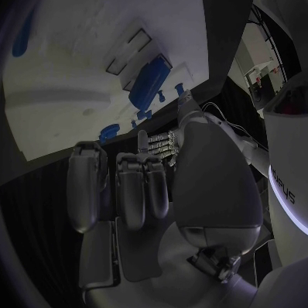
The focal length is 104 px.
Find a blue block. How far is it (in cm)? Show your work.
Pixel: (148, 81)
Opposite edges: (134, 105), (164, 56)
Size in pixels = sqrt((164 - 134)**2 + (105 - 56)**2) = 57 px
Actual size ~ 6.2 cm
Distance from the camera = focal length * actual size / size in pixels = 104 * 6.2 / 57 = 11.3 cm
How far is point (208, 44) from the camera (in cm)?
13.8
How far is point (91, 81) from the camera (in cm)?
10.0
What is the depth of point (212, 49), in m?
0.15
